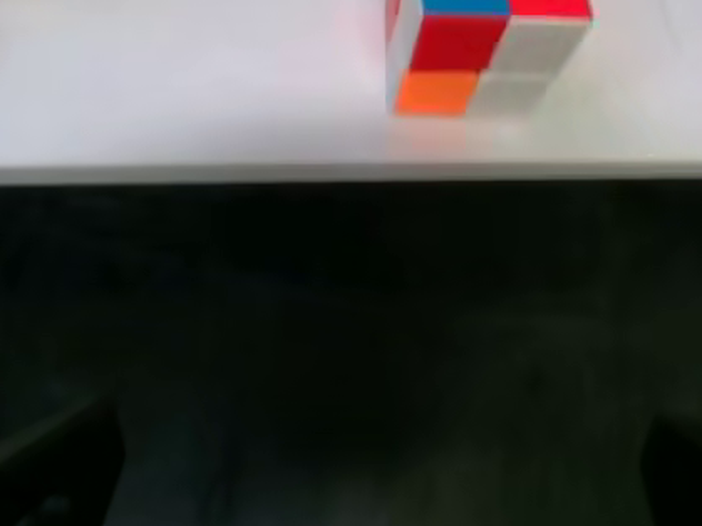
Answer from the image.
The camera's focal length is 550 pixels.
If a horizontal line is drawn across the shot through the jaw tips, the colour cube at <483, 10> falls above it.
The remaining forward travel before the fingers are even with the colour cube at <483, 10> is 8.8 cm.
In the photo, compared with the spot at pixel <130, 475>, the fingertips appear higher.
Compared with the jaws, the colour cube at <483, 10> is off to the right.
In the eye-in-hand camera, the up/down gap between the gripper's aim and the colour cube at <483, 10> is 5.9 cm up.
